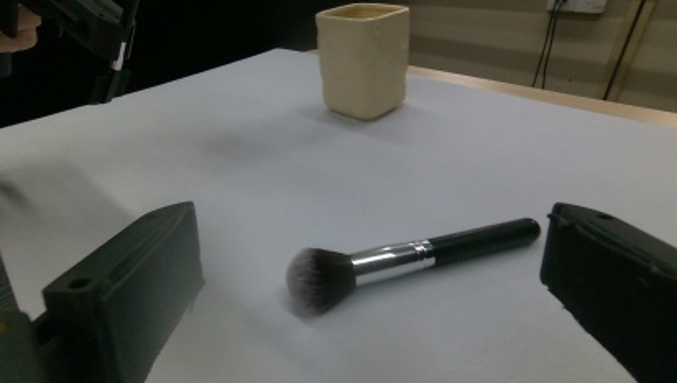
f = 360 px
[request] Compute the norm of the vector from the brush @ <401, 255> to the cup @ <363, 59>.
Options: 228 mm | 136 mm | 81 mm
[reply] 228 mm
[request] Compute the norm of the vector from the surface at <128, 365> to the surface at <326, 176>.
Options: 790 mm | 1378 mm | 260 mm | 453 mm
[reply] 260 mm
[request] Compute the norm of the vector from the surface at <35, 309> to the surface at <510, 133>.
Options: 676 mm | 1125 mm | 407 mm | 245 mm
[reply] 407 mm
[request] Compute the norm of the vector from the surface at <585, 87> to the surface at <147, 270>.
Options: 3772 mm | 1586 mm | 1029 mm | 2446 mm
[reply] 1586 mm
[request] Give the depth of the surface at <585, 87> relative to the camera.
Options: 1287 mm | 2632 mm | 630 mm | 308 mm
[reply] 1287 mm
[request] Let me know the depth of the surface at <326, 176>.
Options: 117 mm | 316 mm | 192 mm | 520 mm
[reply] 316 mm
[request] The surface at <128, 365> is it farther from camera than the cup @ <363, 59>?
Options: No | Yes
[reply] No
